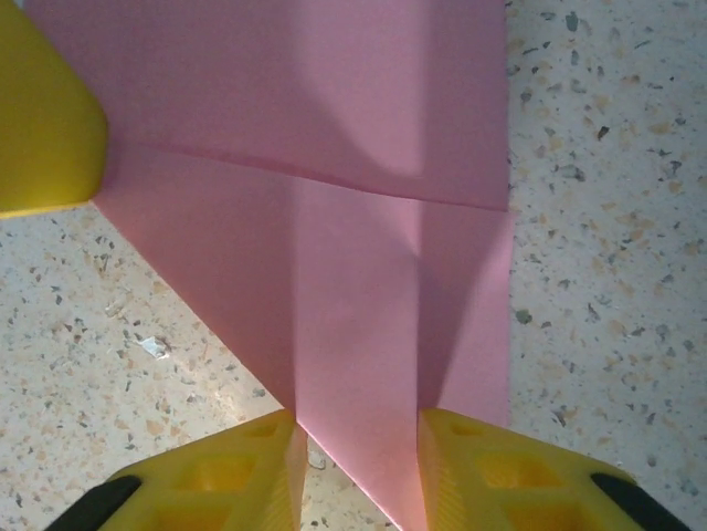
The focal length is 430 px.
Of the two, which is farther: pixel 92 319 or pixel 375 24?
pixel 92 319

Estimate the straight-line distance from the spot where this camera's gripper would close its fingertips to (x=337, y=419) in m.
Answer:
0.006

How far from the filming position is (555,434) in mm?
100

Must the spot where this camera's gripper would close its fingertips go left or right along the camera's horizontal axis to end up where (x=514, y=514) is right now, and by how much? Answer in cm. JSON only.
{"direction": "right", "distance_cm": 2.0}

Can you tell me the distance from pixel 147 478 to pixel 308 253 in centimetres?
5.1

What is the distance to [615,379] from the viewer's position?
0.324 feet

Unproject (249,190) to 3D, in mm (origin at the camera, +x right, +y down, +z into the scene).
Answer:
(-22, -17, 92)

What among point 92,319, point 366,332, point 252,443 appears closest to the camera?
point 252,443

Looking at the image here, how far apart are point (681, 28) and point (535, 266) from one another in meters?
0.067

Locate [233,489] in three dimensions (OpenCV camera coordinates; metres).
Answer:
(-0.021, 0.038, 0.074)

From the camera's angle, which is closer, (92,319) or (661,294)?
(661,294)

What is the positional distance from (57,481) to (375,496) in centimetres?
9.3

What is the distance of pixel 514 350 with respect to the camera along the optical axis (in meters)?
0.103

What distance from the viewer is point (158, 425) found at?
0.386 feet

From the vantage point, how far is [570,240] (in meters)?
0.103

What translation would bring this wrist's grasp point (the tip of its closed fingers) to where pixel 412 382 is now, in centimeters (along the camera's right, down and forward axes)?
(1.2, -0.9, 0.5)

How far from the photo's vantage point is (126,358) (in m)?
0.121

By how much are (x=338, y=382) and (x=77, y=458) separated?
84mm

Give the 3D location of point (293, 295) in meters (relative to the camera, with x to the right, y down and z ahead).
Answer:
(-0.013, 0.006, 0.094)

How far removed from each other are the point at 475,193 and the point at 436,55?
0.112ft

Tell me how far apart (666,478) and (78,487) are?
0.492ft

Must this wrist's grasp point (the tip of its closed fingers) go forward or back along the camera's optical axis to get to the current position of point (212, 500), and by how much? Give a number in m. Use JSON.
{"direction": "back", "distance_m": 0.034}

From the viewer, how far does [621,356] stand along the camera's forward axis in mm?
99

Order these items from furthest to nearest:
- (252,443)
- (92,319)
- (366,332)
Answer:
(92,319), (366,332), (252,443)

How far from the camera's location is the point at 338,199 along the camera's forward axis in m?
0.097

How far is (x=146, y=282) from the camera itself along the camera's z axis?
0.400ft
